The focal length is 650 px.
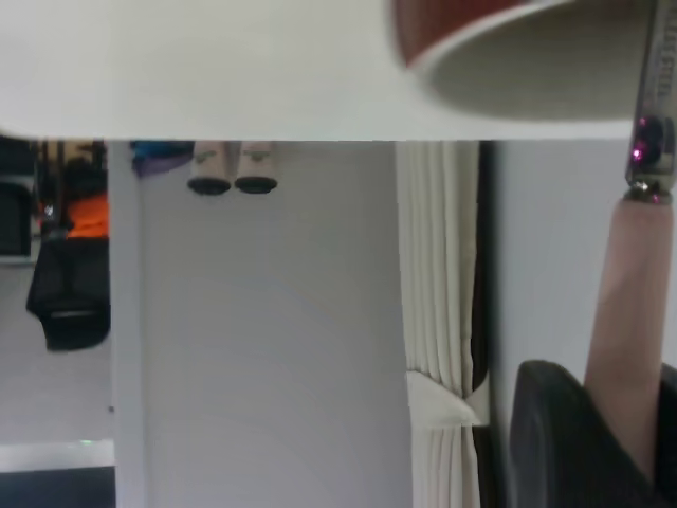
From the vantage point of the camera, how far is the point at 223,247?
1.411 meters

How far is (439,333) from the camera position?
113.4cm

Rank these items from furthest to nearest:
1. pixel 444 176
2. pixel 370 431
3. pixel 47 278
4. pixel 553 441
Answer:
pixel 47 278 > pixel 370 431 > pixel 444 176 > pixel 553 441

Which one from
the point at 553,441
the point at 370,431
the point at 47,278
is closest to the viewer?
the point at 553,441

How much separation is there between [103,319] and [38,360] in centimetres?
62.8

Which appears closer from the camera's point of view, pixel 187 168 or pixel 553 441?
pixel 553 441

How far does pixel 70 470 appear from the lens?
3.390m

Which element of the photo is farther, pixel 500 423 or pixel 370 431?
pixel 370 431

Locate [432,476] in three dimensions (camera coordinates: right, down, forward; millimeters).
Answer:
(155, 387, 1170)

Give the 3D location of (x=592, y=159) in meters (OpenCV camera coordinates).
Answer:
(0.263, -0.109, 0.694)

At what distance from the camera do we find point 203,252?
1.414 m

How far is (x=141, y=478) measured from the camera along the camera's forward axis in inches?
55.39

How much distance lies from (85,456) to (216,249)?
8.130 feet

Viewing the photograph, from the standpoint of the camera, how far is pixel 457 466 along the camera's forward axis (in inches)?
44.56

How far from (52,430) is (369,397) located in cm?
262.1

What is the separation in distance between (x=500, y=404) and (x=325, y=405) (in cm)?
43.0

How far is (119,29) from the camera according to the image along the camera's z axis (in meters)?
0.334

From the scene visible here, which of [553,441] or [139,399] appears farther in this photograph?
[139,399]

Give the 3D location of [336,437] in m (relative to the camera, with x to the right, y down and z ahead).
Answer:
(-0.018, 0.375, 1.383)

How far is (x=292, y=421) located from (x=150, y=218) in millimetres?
539

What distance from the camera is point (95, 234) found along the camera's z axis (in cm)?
299.1

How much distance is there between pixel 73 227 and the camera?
2990mm

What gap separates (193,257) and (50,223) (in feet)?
6.151
